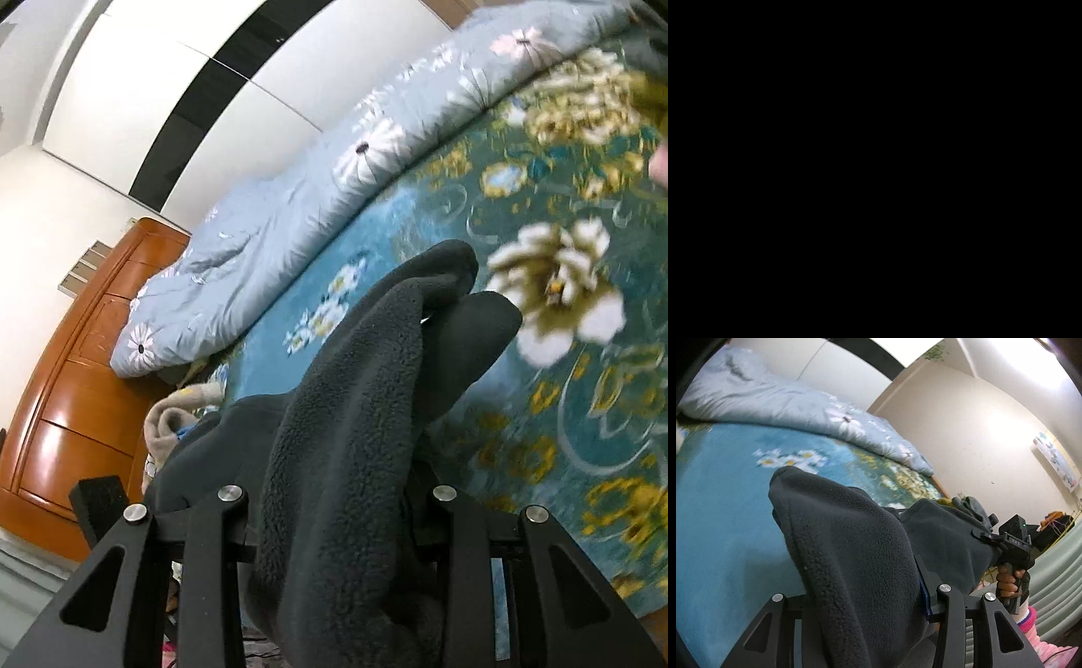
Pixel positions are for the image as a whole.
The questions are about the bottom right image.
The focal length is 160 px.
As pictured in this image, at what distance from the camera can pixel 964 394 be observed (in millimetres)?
1811

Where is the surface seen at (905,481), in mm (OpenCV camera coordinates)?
(119, -169, 754)

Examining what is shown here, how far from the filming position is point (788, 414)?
0.380 metres

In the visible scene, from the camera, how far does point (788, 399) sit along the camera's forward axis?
0.420 meters

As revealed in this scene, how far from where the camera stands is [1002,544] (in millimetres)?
227

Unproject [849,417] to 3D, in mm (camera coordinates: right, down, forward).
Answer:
(-155, -475, 629)

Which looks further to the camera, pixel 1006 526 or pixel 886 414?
pixel 886 414

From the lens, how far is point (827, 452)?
484 millimetres

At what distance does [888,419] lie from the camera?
9.628 feet

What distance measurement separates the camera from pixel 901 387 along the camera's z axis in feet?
8.718

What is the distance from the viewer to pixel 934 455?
232.0 centimetres

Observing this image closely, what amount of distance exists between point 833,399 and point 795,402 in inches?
22.80

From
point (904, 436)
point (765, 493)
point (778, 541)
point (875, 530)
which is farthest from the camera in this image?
point (904, 436)

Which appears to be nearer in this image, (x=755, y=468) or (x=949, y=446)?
(x=755, y=468)

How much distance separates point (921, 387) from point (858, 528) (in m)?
3.610

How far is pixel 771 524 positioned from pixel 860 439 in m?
0.560

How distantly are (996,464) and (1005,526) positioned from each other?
2055 mm
